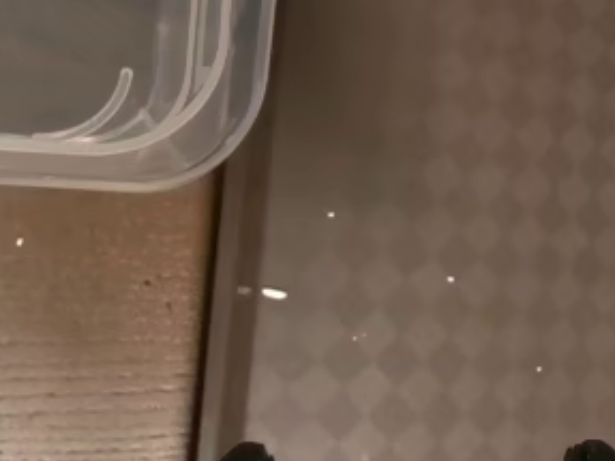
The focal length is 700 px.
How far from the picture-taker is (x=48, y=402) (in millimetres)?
202

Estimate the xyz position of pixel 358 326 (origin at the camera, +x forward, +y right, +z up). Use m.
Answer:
(0.221, 0.017, -0.030)

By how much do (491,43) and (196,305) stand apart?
129 mm

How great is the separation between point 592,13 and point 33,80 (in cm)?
18.5

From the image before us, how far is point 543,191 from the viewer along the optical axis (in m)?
0.24

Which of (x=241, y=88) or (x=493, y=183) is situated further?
(x=493, y=183)

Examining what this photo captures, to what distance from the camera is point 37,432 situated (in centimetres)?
20.1

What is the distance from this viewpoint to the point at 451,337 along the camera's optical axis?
0.751ft

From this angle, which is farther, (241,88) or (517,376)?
(517,376)

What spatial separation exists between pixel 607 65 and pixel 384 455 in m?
0.16

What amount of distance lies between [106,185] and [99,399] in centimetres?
6.0

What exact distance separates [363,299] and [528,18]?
0.11 metres

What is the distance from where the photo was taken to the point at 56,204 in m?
0.20

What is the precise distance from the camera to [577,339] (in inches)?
9.49

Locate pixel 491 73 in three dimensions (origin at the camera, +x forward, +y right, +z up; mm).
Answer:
(231, 63, 53)

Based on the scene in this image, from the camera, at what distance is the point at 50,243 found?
20.1 cm

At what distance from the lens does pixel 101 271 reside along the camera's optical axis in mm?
204

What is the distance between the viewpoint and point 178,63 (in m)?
0.21

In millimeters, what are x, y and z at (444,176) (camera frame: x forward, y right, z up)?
(227, 46, 18)

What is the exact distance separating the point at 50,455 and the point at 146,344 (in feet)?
0.13

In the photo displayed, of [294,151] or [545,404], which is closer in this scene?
[294,151]
